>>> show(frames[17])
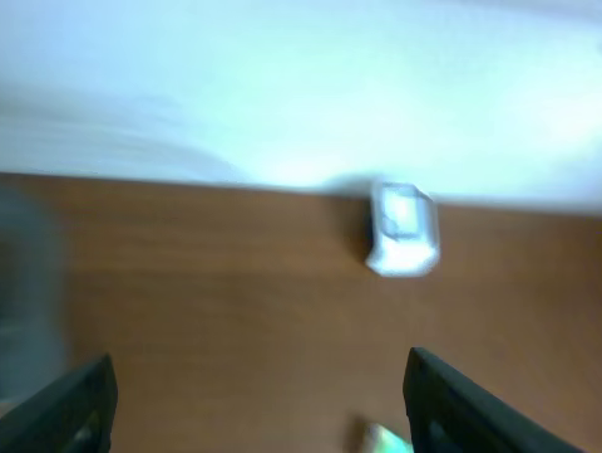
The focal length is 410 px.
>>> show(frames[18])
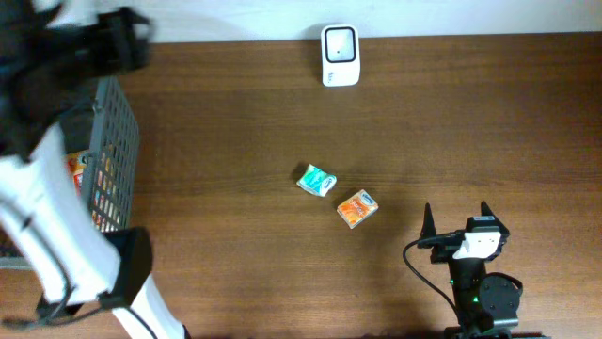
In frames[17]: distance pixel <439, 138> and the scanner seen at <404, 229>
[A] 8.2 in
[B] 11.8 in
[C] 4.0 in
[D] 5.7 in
D
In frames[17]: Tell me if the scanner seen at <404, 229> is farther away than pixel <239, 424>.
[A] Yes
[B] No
A
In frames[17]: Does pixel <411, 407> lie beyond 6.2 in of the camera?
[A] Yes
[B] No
B
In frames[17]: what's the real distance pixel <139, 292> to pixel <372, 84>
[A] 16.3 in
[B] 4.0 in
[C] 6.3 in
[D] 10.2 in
A
